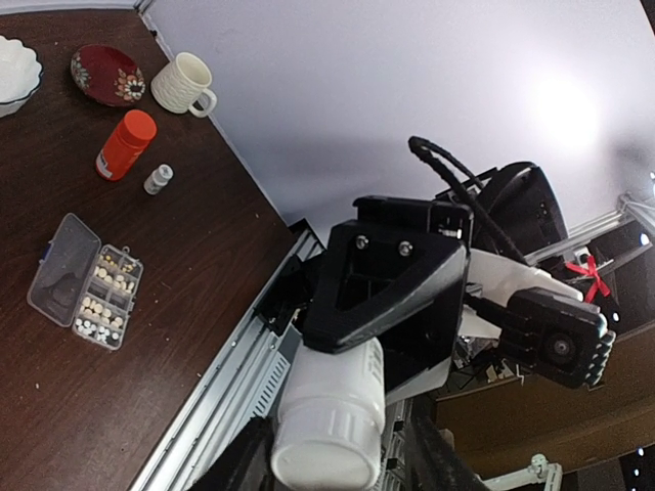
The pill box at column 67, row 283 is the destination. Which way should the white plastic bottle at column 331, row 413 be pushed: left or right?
Left
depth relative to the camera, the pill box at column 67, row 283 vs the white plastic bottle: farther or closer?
Farther
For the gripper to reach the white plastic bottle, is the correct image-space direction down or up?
Up
